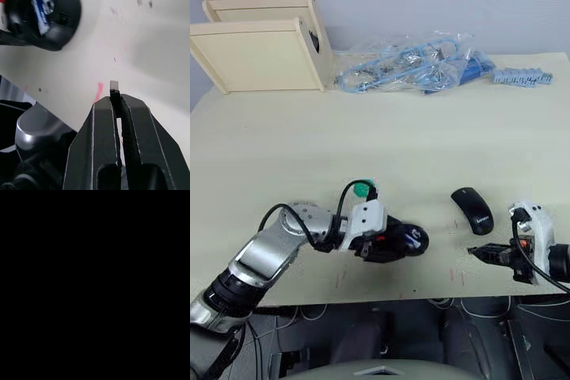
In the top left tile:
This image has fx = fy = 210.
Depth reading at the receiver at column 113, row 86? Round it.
Roughly 4 inches.
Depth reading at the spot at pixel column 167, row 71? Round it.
Roughly 5 inches.
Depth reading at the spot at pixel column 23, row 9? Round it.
Roughly 7 inches.
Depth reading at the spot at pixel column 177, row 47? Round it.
Roughly 5 inches.
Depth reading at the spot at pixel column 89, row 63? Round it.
Roughly 7 inches.
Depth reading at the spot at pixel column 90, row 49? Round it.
Roughly 7 inches.
